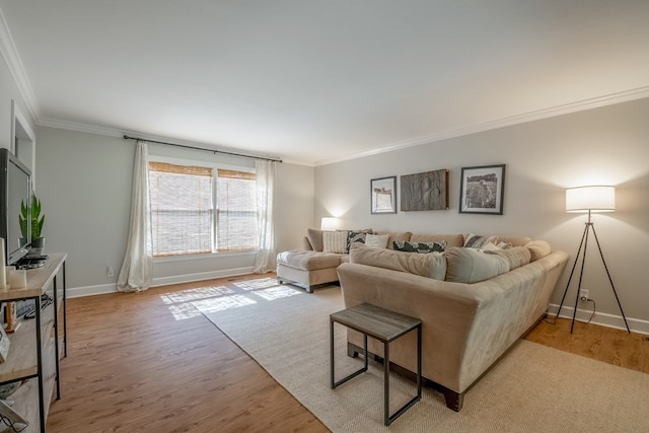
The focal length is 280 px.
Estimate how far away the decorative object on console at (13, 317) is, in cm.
152.5
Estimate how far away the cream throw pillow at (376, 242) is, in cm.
459.0
